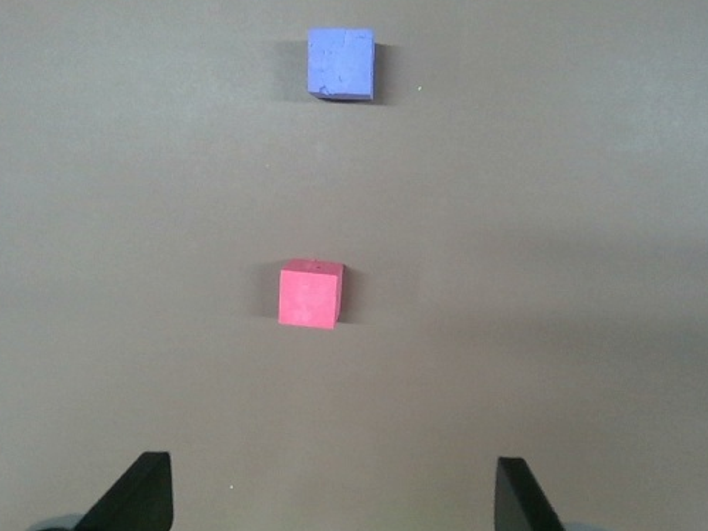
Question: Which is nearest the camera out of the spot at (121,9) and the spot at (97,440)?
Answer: The spot at (121,9).

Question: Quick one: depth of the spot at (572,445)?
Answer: 64.5 centimeters.

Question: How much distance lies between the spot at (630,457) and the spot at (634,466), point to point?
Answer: 1.3 centimeters.

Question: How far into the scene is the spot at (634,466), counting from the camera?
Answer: 64.4 centimeters.

